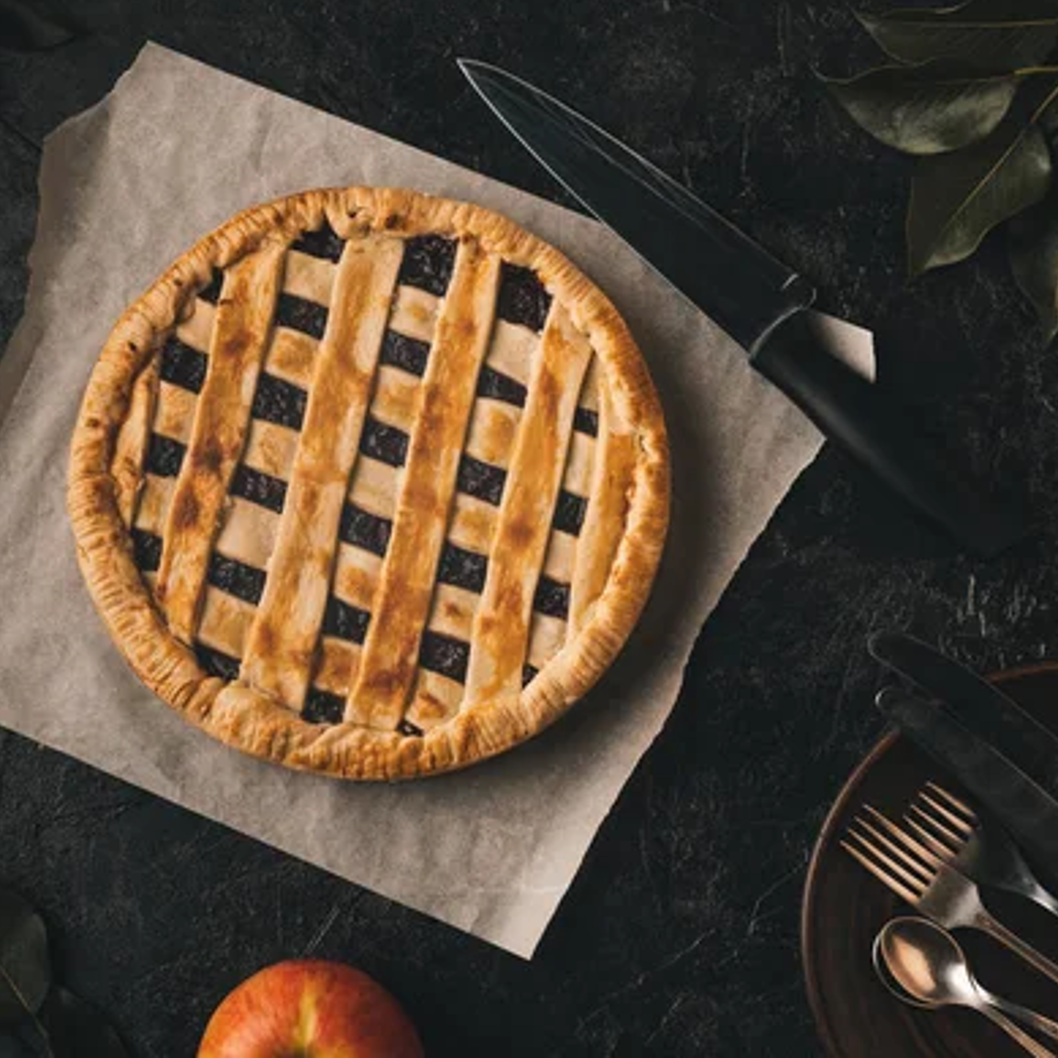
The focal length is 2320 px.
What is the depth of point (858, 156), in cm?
91.5
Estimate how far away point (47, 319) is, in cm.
93.2
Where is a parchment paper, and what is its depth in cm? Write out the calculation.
Location: (58, 643)
Edge pixels: (33, 300), (629, 765)
Size in the image = √((629 − 33)² + (765 − 300)²) = 756 px
Actual size ≈ 30.0 cm
Depth = focal length × actual size / size in the image = 2320 × 30.0 / 756 = 92.1 cm
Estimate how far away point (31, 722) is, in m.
0.92
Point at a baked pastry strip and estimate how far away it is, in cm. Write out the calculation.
Location: (428, 496)
Edge pixels: (373, 724), (477, 246)
Size in the image = √((477 − 373)² + (724 − 246)²) = 489 px
Actual size ≈ 18.9 cm
Depth = focal length × actual size / size in the image = 2320 × 18.9 / 489 = 89.7 cm
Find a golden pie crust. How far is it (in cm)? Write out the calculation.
Location: (368, 482)
Edge pixels: (69, 477), (667, 493)
Size in the image = √((667 − 69)² + (493 − 477)²) = 598 px
Actual size ≈ 23.2 cm
Depth = focal length × actual size / size in the image = 2320 × 23.2 / 598 = 90.0 cm
